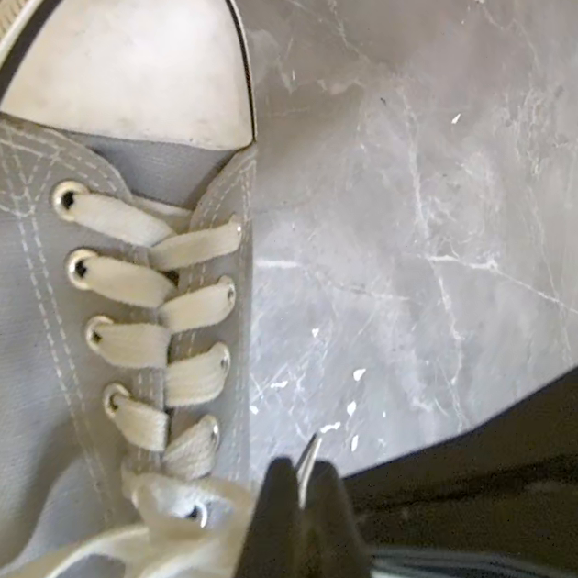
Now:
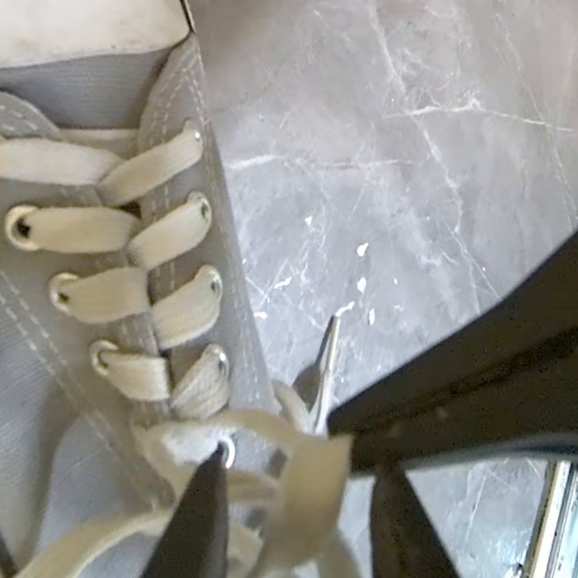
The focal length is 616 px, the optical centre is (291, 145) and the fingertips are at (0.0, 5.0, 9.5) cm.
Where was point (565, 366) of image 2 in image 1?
[515, 499]
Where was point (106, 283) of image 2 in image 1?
[135, 334]
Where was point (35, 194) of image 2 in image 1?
[99, 243]
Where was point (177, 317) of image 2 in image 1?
[187, 381]
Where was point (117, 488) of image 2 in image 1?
[94, 526]
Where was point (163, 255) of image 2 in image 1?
[188, 323]
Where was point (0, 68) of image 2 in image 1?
[101, 135]
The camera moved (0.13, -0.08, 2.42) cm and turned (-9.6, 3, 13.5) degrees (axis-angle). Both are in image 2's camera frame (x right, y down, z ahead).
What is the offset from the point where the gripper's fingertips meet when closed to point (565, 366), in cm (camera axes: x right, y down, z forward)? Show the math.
Match in image 1: (515, 499)
Lens distortion: small
With the camera's turn undone = (515, 499) rotated by (9.6, -3, -13.5) degrees = (523, 317)
Disparity in y = 317 - 366 = -49 px
Pixels from centre = 317 - 145 = 172 px
Depth = (focal length * move down - pixels from centre * move ahead) / disparity = (616 * (-0.08) - 172 * 2.42) / (-49) = (-49.28 - 416.24) / (-49) = -465.52 / (-49) = 9.5 cm
Right of the camera ≈ 4.2 cm
Down from the camera ≈ 3.2 cm
From the fingertips = (right, down, depth) - fingertips = (4.2, 3.2, 9.5) - (0.0, 5.0, 9.5) = (4.2, -1.8, 0.0) cm
Would the fingertips close on that exact spot? maybe
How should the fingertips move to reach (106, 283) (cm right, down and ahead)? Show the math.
Match in image 1: (135, 334)
Lens distortion: small, but non-square pixels can throw off triangulation
Estimated depth ≈ 12.6 cm
Right of the camera ≈ -3.8 cm
Down from the camera ≈ 2.6 cm
From the fingertips = (right, down, depth) - fingertips = (-3.8, 2.6, 12.6) - (0.0, 5.0, 9.5) = (-3.8, -2.4, 3.1) cm
Would the fingertips close on that exact spot? no
